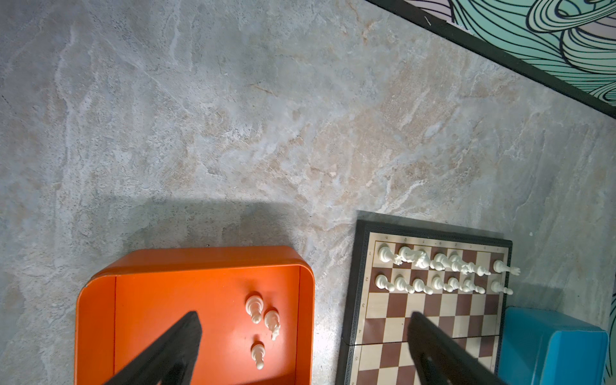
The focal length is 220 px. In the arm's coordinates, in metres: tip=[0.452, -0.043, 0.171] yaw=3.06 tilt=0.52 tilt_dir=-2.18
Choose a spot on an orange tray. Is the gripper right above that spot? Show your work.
Orange tray: at (133, 300)
Where the gripper would land: (263, 245)
Error right in the picture ≈ -0.126 m
Error up in the picture ≈ -0.044 m
Picture right, in the arm's axes = (cos(yaw), sin(yaw)) = (cos(3.06), sin(3.06)) = (-0.997, 0.082)
Picture up, in the arm's axes = (-sin(yaw), cos(yaw)) = (-0.082, -0.997)
Move = error right * picture right + error up * picture up = -0.126 * (-0.997, 0.082) + (-0.044) * (-0.082, -0.997) = (0.129, 0.034) m
Target = tip + move = (0.452, -0.043) + (0.129, 0.034) = (0.581, -0.009) m
Length of the move = sqrt(0.129^2 + 0.034^2) = 0.133 m
Lined up (within 0.02 m)? 0.133 >= 0.02, so no
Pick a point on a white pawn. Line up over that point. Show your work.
White pawn: at (501, 268)
Where the gripper would land: (263, 245)
Error right in the picture ≈ 0.368 m
Error up in the picture ≈ -0.056 m
Picture right, in the arm's axes = (cos(yaw), sin(yaw)) = (cos(3.06), sin(3.06)) = (-0.997, 0.082)
Picture up, in the arm's axes = (-sin(yaw), cos(yaw)) = (-0.082, -0.997)
Move = error right * picture right + error up * picture up = 0.368 * (-0.997, 0.082) + (-0.056) * (-0.082, -0.997) = (-0.362, 0.086) m
Target = tip + move = (0.452, -0.043) + (-0.362, 0.086) = (0.090, 0.043) m
Length of the move = sqrt((-0.362)^2 + 0.086^2) = 0.372 m
Lined up already (within 0.02 m)? 0.372 >= 0.02, so no
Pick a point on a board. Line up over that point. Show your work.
Board: at (375, 361)
Where the gripper would land: (263, 245)
Error right in the picture ≈ 0.145 m
Error up in the picture ≈ -0.153 m
Picture right, in the arm's axes = (cos(yaw), sin(yaw)) = (cos(3.06), sin(3.06)) = (-0.997, 0.082)
Picture up, in the arm's axes = (-sin(yaw), cos(yaw)) = (-0.082, -0.997)
Move = error right * picture right + error up * picture up = 0.145 * (-0.997, 0.082) + (-0.153) * (-0.082, -0.997) = (-0.132, 0.164) m
Target = tip + move = (0.452, -0.043) + (-0.132, 0.164) = (0.320, 0.121) m
Length of the move = sqrt((-0.132)^2 + 0.164^2) = 0.211 m
Lined up already (within 0.02 m)? 0.211 >= 0.02, so no
